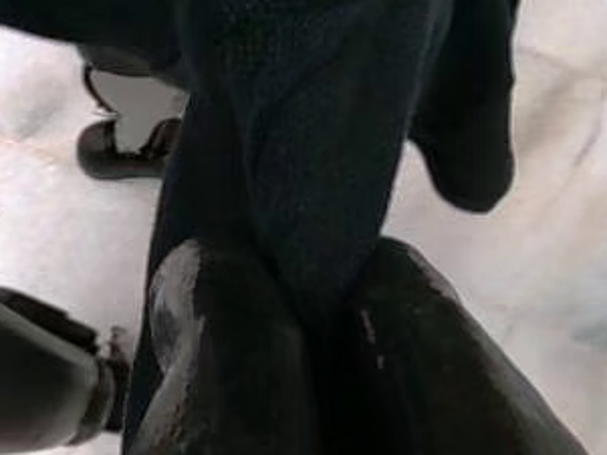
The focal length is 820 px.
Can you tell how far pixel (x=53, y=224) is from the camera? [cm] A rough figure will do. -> It's 82 centimetres away.
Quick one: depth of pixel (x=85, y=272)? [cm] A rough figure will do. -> I'd estimate 81 centimetres.
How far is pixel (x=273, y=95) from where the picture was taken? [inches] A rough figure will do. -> The depth is 3 inches.
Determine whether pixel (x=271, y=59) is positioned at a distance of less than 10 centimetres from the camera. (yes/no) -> Yes
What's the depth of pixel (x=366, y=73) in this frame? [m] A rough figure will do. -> Around 0.08 metres.
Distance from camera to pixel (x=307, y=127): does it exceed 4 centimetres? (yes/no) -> Yes
